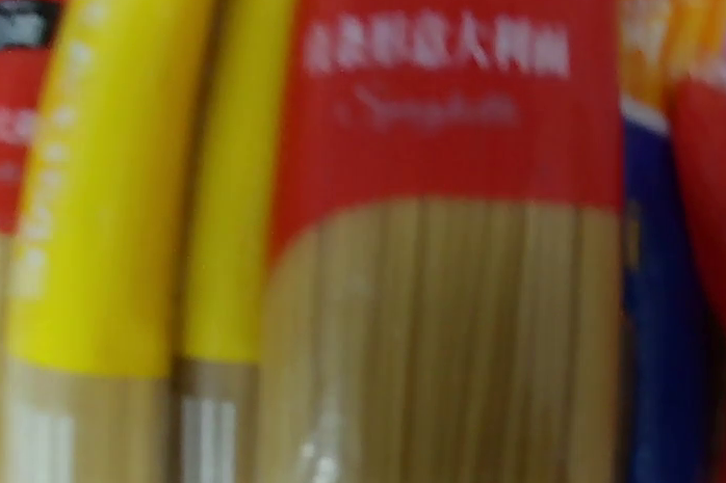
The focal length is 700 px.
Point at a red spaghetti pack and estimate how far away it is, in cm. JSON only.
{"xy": [439, 303], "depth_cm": 14.7}
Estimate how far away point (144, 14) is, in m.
0.149
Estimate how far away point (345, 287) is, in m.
0.150
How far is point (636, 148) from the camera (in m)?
0.173
